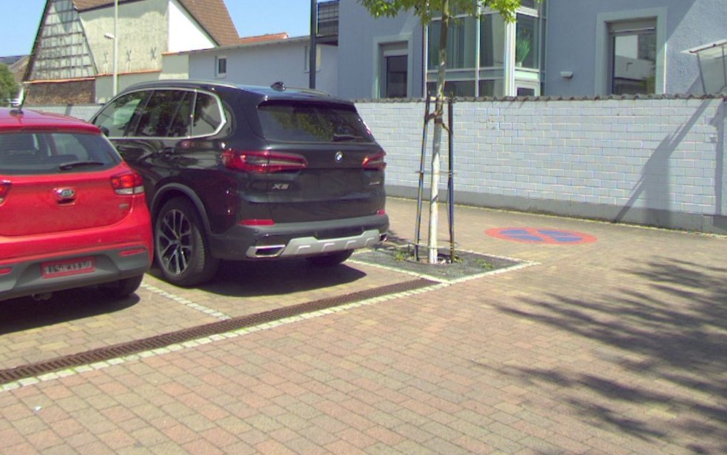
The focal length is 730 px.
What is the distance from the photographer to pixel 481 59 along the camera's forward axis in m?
14.9

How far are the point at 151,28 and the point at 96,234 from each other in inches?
1509

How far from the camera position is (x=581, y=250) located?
884cm

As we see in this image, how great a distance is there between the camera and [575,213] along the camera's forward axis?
1227 centimetres

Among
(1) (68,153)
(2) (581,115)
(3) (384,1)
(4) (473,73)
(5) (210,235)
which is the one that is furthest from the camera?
(4) (473,73)

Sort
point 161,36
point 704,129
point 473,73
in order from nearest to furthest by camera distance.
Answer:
point 704,129
point 473,73
point 161,36

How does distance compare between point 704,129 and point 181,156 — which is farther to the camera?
point 704,129

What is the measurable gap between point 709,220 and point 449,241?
4818 millimetres

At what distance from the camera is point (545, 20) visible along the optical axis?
50.2 feet

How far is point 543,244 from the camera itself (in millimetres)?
9153

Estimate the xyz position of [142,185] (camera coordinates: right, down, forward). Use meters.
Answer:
(-1.72, -0.31, 5.53)

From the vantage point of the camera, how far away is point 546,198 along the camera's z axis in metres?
12.6

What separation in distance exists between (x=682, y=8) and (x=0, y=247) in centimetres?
1283

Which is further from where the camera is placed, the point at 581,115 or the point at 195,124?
the point at 581,115

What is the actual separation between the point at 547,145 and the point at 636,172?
151cm

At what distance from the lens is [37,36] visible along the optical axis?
48.6 metres

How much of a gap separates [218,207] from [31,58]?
165ft

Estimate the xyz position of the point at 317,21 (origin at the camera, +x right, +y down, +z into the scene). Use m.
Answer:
(-1.42, -6.05, 21.63)

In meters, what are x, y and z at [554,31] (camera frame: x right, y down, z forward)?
(4.00, -3.99, 15.29)

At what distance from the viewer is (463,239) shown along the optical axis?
9370mm

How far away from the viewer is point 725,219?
426 inches

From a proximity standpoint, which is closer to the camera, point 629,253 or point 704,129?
point 629,253

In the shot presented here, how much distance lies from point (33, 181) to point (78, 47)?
45290mm
